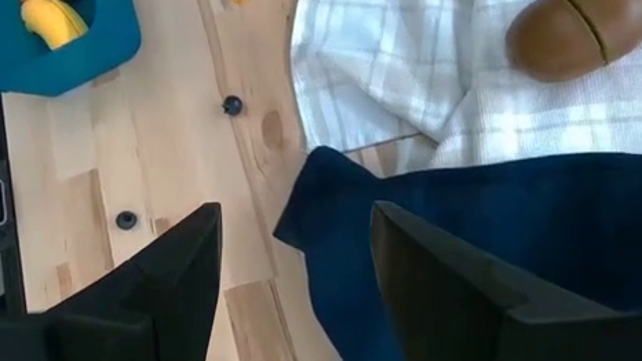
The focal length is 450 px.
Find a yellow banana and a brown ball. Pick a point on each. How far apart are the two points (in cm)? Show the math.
Yellow banana: pixel (50, 17), depth ≈ 37.4 cm
Brown ball: pixel (586, 24), depth ≈ 21.9 cm
Difference in the image plane ≈ 34.2 cm
Depth difference = 37.4 − 21.9 = 15.5 cm
Straight-line distance = √(difference in the image plane² + depth difference²) = √(34.2² + 15.5²) = 37.5 cm
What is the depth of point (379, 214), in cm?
9.9
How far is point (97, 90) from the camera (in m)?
0.39
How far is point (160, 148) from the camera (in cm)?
35.8
